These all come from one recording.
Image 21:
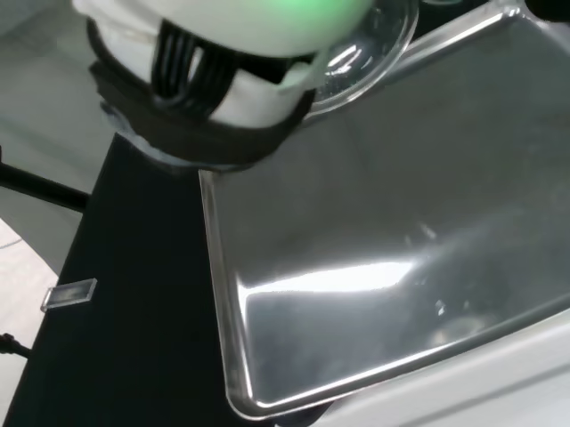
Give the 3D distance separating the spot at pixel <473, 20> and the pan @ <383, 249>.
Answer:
I get 13.5 cm.
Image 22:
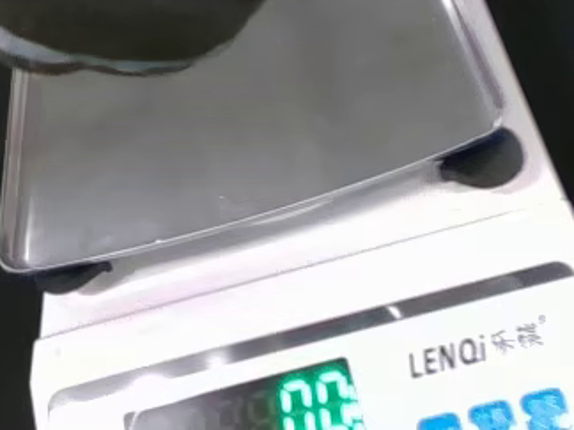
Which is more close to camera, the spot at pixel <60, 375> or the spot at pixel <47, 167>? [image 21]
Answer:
The spot at pixel <60, 375> is nearer.
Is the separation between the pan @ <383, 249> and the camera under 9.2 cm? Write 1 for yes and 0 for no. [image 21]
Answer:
0
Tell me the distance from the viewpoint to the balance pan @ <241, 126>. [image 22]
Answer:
I'd say 40.2 cm.
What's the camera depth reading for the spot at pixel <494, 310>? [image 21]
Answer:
18.3 cm, roughly.
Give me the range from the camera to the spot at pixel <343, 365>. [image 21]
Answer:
Roughly 19.4 cm from the viewpoint.
